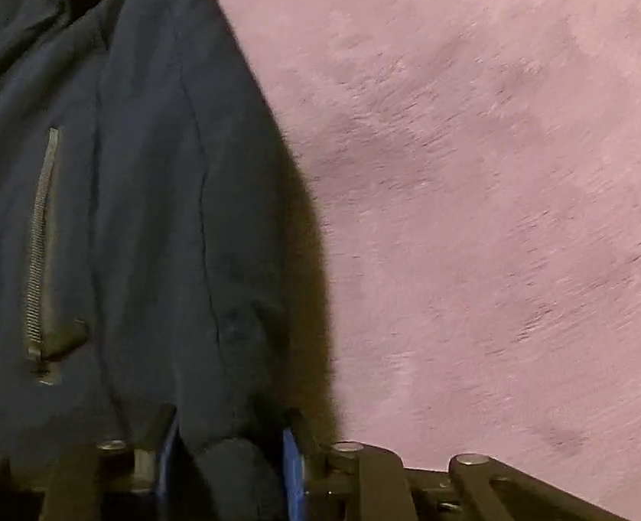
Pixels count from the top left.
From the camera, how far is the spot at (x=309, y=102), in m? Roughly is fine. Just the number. 0.22
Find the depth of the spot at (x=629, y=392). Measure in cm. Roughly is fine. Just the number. 11
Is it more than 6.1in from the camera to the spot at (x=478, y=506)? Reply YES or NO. NO.
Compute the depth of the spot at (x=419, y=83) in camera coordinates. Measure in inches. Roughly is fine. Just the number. 8
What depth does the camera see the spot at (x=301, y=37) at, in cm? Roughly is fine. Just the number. 25
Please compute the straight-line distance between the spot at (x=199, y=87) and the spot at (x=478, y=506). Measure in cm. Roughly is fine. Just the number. 18
